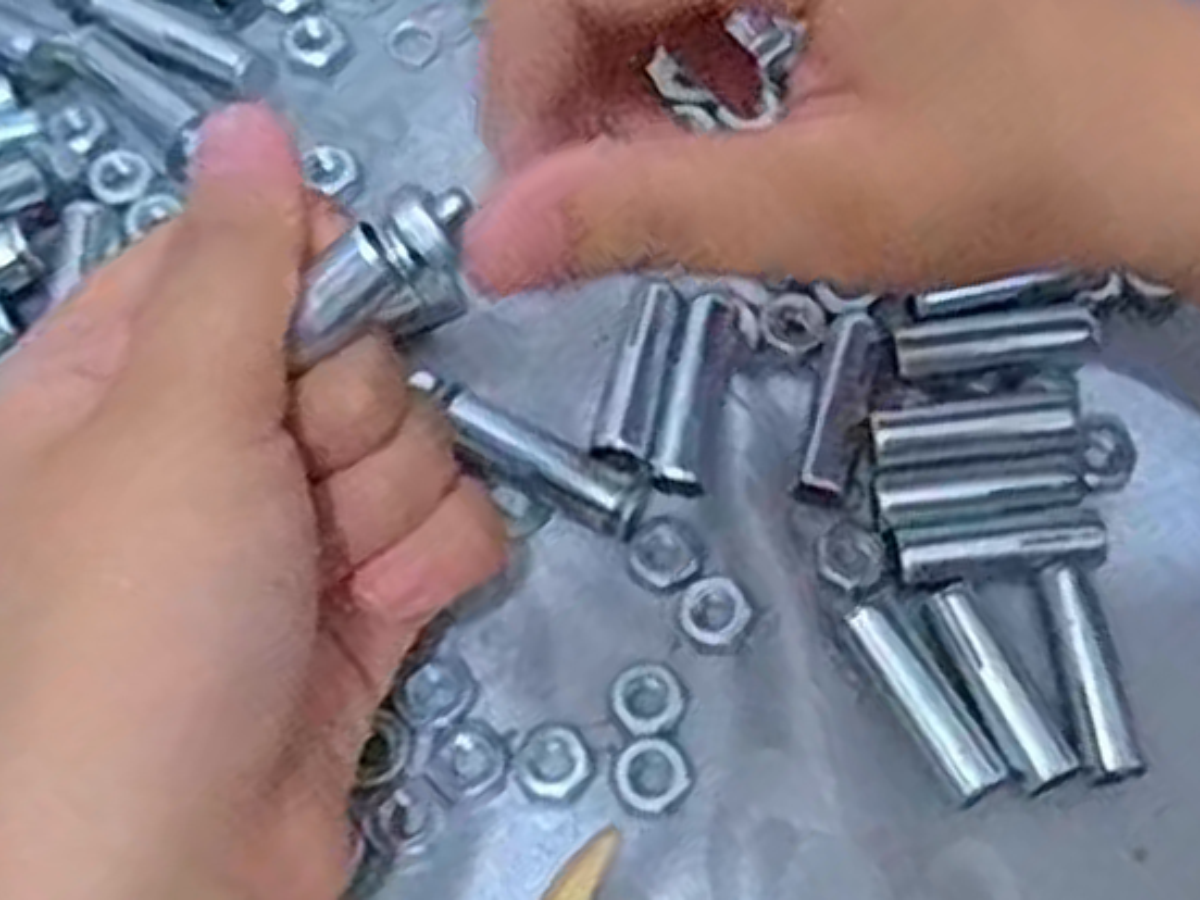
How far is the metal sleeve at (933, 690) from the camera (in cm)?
27.2
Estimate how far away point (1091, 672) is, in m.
0.27
